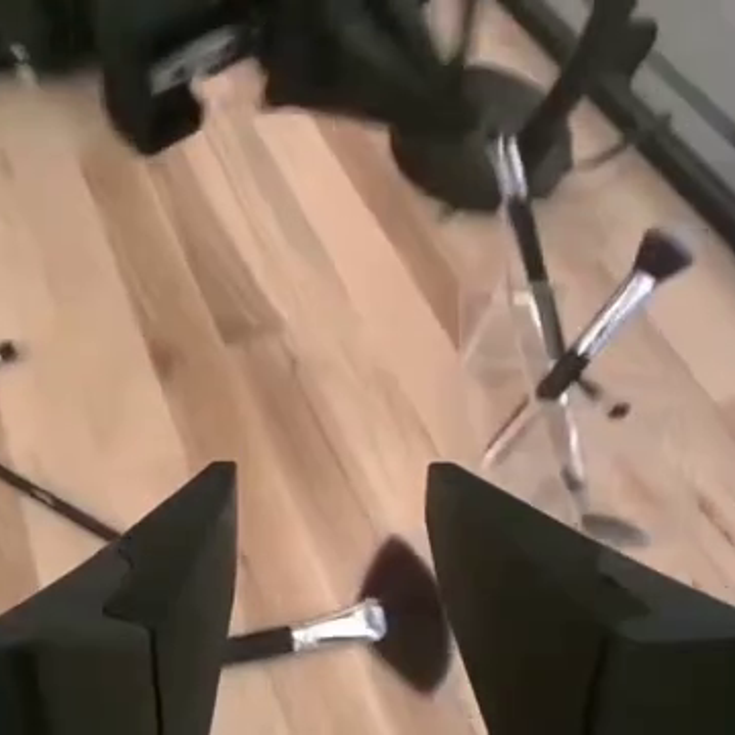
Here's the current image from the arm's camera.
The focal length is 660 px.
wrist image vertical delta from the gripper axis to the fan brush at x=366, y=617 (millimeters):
166 down
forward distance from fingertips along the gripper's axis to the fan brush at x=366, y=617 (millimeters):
158
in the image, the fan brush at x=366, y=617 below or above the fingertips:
below
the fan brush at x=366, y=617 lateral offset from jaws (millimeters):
35 right
